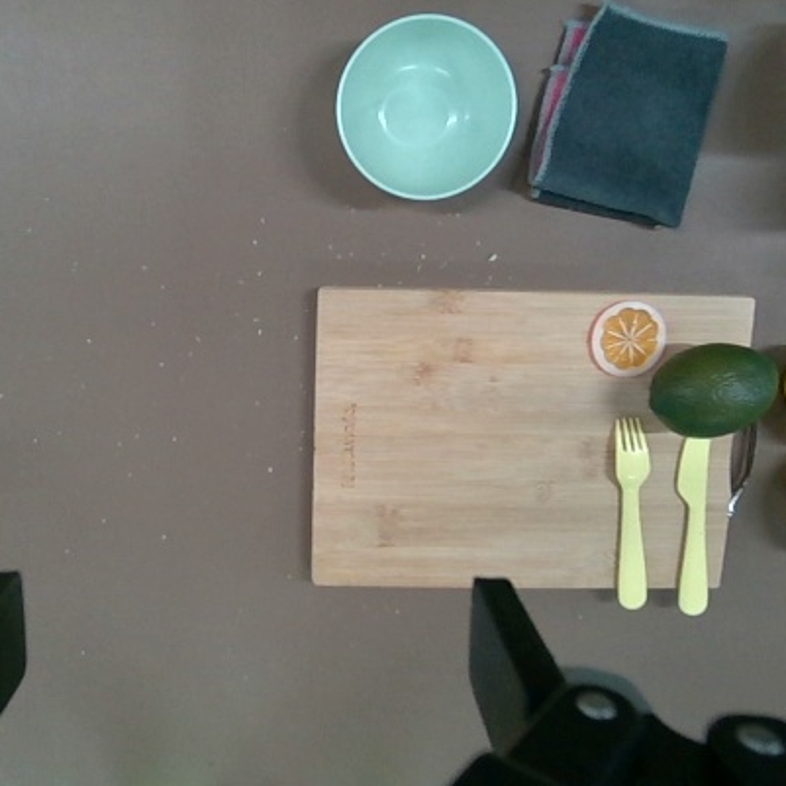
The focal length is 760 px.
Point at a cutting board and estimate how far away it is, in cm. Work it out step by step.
Pixel: (457, 432)
Edge pixels: (528, 586), (534, 292)
Apparent size = √((534 − 528)² + (586 − 292)²) = 294 px
Physical size ≈ 23.5 cm
Depth = focal length × physical size / apparent size = 760 × 23.5 / 294 = 60.7 cm
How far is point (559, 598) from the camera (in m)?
0.618
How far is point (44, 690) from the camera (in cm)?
63.2
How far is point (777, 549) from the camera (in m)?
0.612
